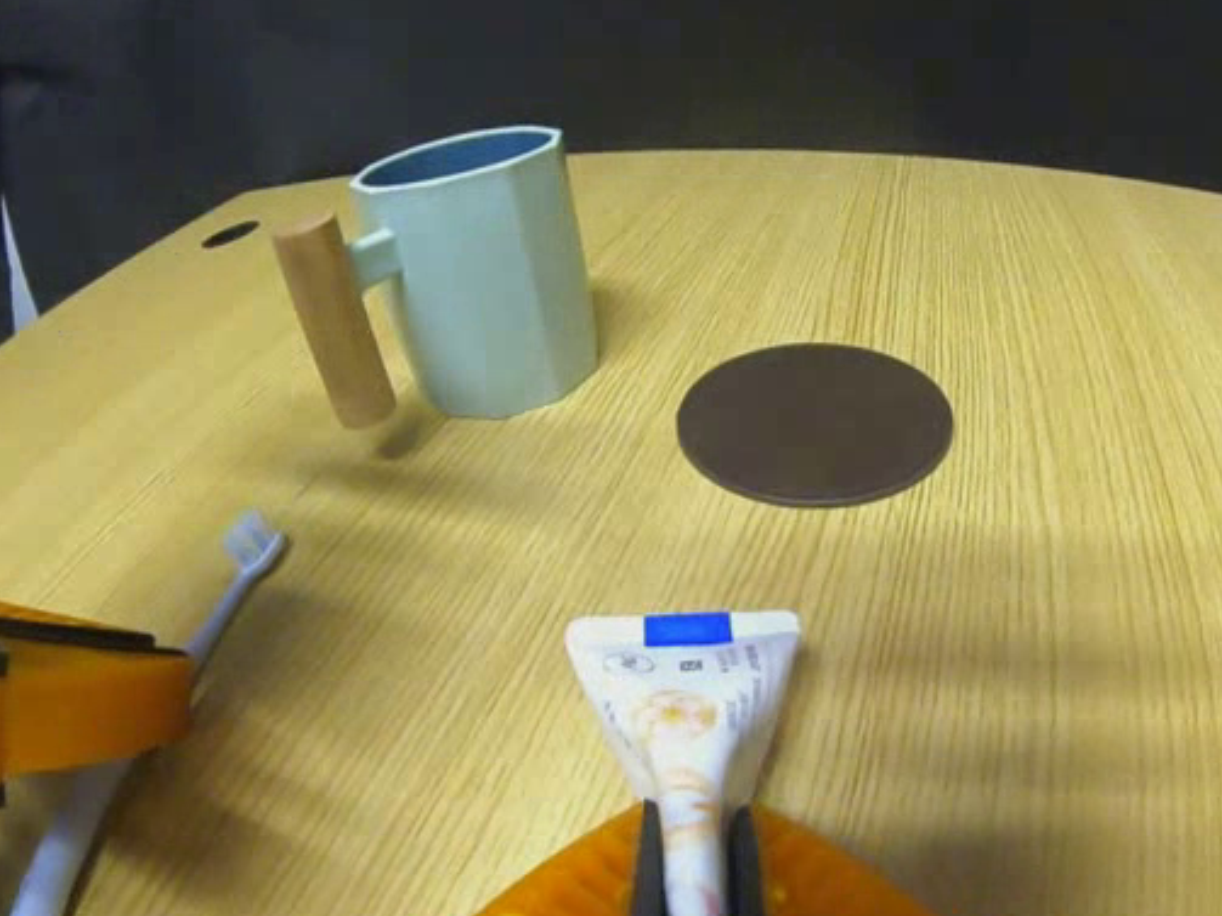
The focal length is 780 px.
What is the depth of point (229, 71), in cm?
53.5
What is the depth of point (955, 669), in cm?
17.5
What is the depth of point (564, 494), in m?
0.240
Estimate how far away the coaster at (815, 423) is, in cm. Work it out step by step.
True span ≈ 9.3 cm
Opposite edges: (676, 426), (955, 426)
Span in pixels = 955 - 676 = 279 px
Depth = focal length * true span / span in pixels = 780 * 9.3 / 279 = 26.0 cm
